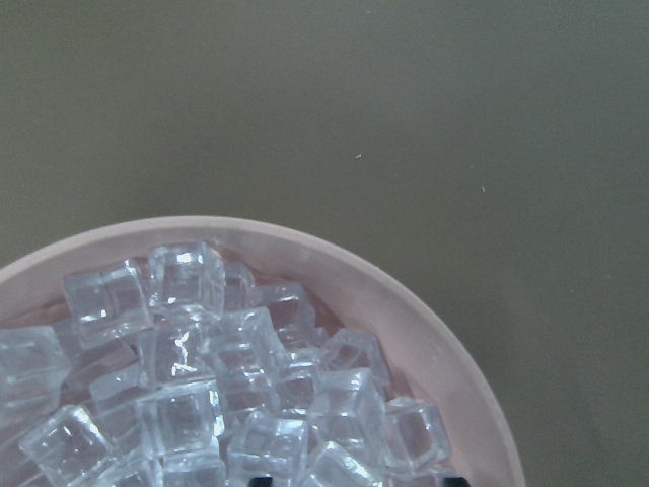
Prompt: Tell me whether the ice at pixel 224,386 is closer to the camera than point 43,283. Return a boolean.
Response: False

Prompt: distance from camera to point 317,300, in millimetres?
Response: Roughly 196 millimetres.

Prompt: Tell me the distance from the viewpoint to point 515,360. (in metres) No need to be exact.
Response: Roughly 0.25 metres.

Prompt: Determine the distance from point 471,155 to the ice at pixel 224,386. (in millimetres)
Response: Roughly 174 millimetres.

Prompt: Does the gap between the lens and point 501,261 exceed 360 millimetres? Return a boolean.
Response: False

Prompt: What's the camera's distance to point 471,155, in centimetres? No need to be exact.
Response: Roughly 26 centimetres.

